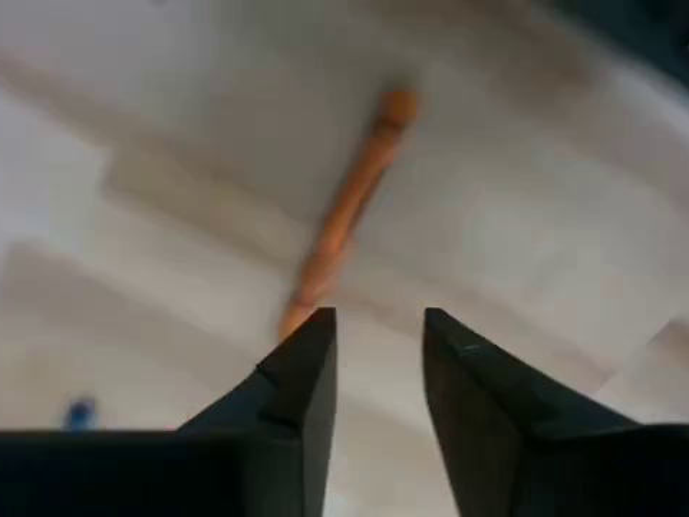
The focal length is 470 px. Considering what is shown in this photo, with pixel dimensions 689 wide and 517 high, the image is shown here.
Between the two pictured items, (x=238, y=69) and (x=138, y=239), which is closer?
(x=238, y=69)

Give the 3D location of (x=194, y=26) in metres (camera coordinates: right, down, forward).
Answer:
(-0.039, -0.060, 0.121)

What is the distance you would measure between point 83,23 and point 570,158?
0.138 m

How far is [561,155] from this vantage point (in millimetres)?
133

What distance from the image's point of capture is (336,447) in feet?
0.607

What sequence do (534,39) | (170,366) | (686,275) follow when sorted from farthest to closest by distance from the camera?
1. (170,366)
2. (686,275)
3. (534,39)

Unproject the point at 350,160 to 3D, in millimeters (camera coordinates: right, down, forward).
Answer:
(2, -28, 135)

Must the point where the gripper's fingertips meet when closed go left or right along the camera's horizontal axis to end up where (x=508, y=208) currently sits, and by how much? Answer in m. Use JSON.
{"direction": "right", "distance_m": 0.039}

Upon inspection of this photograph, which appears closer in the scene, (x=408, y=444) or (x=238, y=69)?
(x=238, y=69)

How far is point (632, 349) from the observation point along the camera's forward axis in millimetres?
161

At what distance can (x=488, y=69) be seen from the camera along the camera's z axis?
123mm

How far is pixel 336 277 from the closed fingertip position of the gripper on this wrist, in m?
0.046

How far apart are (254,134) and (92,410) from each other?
12.8 centimetres

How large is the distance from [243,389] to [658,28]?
0.128 metres

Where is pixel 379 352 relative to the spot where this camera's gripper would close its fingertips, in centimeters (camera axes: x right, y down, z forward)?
(0.2, 1.5, 5.5)

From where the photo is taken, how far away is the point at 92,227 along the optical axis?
147 millimetres

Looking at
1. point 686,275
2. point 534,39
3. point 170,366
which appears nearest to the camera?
point 534,39

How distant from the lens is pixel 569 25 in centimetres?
11.8

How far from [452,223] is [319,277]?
0.148 ft

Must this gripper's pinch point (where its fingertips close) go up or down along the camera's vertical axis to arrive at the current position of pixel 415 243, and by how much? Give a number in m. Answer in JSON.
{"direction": "up", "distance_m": 0.022}

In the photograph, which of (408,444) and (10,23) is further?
(408,444)

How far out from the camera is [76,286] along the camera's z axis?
156mm

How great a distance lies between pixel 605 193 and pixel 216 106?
0.378ft

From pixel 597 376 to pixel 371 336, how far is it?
8.3 centimetres

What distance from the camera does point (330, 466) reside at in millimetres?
190

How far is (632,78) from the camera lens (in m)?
0.123

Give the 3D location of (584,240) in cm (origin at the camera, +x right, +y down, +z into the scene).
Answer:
(7.4, -0.6, 14.4)
